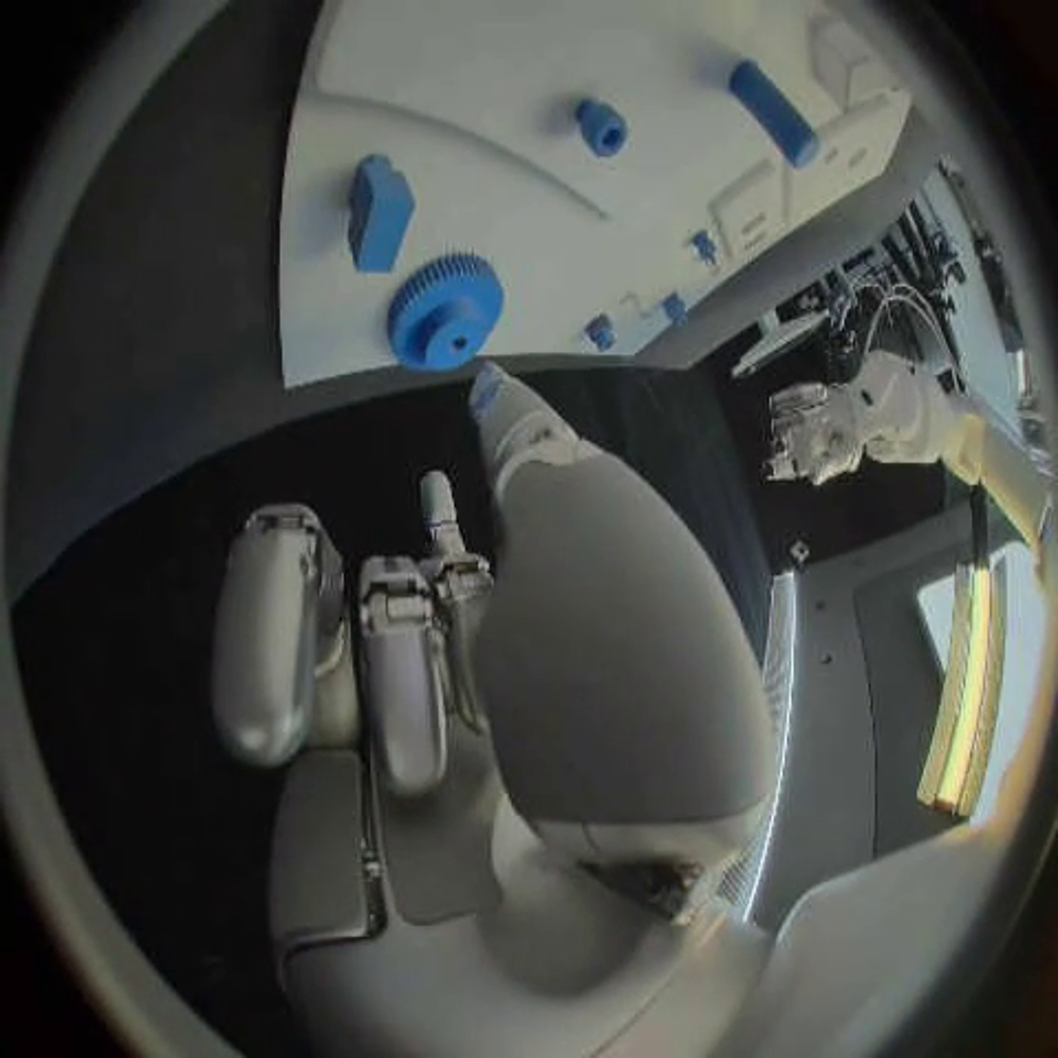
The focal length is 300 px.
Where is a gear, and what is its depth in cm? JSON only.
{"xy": [446, 309], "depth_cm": 11.9}
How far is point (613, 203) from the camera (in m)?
0.11
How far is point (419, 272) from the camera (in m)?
0.11
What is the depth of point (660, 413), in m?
1.29
